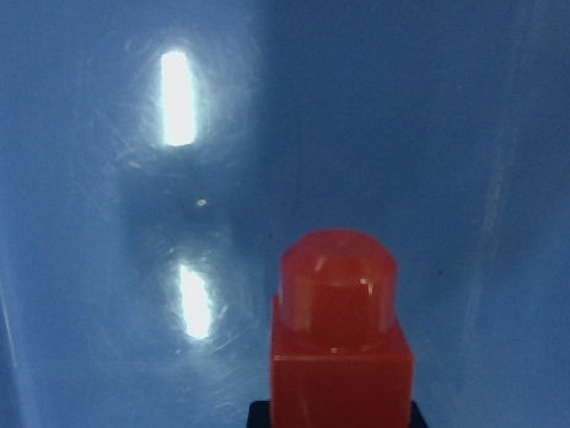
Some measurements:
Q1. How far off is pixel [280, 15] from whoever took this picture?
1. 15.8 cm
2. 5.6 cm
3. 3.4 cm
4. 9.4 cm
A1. 1

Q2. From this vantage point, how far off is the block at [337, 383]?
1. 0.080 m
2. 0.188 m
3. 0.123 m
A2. 3

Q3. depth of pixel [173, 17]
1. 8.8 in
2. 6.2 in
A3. 2

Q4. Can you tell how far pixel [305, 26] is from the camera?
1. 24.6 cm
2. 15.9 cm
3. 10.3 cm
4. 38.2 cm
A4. 2

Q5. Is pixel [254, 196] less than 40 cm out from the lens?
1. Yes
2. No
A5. 1

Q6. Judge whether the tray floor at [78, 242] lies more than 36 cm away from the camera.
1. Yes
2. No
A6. 2

